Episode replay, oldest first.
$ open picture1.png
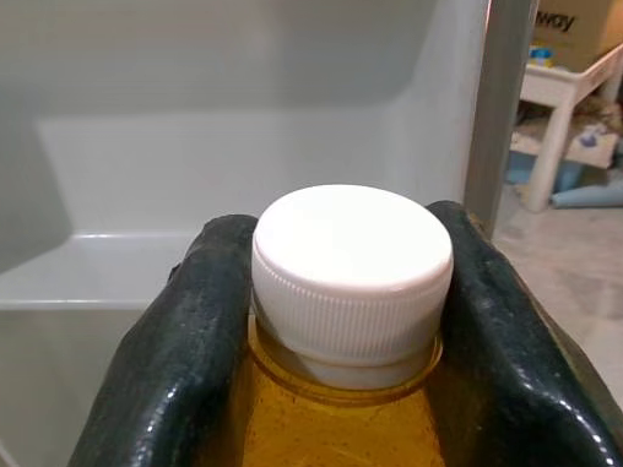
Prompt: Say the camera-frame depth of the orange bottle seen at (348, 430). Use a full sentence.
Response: The range from the camera to the orange bottle seen at (348, 430) is 0.071 meters.

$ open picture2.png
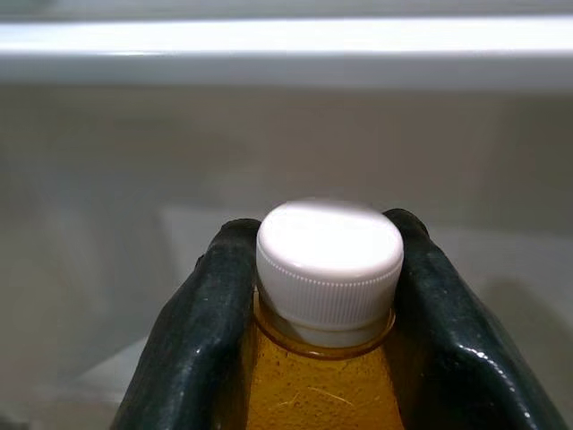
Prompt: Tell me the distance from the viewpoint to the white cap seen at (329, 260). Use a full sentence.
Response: The z-distance from the camera to the white cap seen at (329, 260) is 0.062 meters.

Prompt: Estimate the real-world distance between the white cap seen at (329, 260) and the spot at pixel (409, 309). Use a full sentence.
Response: The distance separating the white cap seen at (329, 260) and the spot at pixel (409, 309) is roughly 0.018 meters.

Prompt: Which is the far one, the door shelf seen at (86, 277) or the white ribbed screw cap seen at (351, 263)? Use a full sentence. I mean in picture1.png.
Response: Between the door shelf seen at (86, 277) and the white ribbed screw cap seen at (351, 263), the more distant from the lens is the door shelf.

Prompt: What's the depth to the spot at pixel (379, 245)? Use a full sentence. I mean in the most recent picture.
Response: Along the camera's viewing axis, the spot at pixel (379, 245) is 0.066 meters out.

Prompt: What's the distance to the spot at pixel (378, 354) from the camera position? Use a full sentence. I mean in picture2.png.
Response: The z-distance from the camera to the spot at pixel (378, 354) is 0.069 meters.

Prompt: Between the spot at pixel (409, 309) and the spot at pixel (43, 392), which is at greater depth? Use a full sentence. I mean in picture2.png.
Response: Comparing the spot at pixel (43, 392) and the spot at pixel (409, 309), the more distant object is the spot at pixel (43, 392).

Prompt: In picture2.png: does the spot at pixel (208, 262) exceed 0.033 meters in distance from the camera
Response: Yes

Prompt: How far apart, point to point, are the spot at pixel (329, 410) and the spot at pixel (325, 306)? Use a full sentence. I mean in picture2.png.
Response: The straight-line distance between the spot at pixel (329, 410) and the spot at pixel (325, 306) is 0.023 meters.

